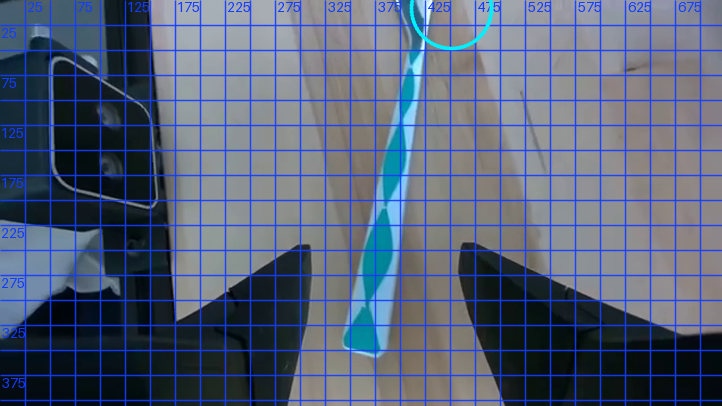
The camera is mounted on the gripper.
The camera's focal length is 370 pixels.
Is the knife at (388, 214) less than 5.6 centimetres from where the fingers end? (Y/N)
Y
